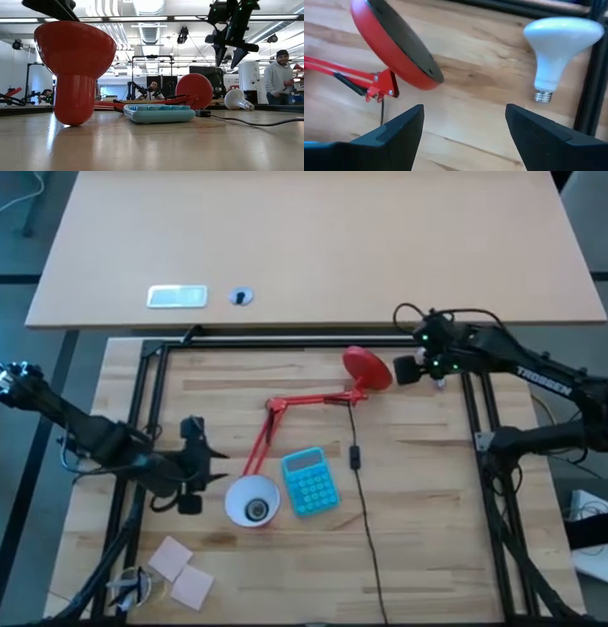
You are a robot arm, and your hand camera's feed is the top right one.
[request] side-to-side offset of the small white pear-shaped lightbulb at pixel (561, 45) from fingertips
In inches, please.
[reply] 5.0 in right
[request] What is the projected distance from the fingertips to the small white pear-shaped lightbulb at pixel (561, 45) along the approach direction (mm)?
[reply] about 107 mm
